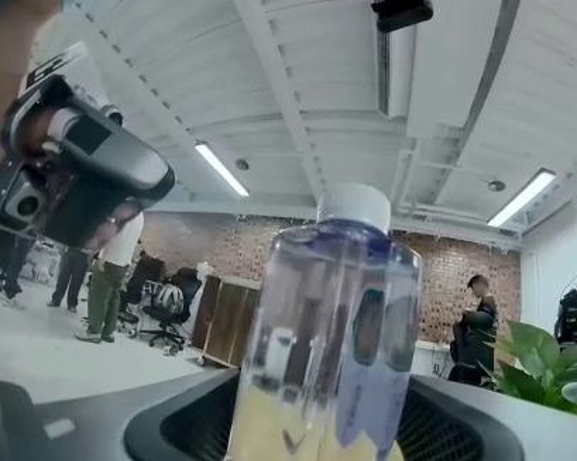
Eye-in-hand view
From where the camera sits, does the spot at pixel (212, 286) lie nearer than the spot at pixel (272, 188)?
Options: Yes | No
Yes
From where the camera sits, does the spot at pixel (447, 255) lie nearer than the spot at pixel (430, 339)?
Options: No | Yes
No
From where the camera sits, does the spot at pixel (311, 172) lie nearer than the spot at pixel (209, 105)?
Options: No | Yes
No
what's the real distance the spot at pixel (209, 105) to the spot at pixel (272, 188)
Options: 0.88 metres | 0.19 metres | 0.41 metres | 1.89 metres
1.89 metres
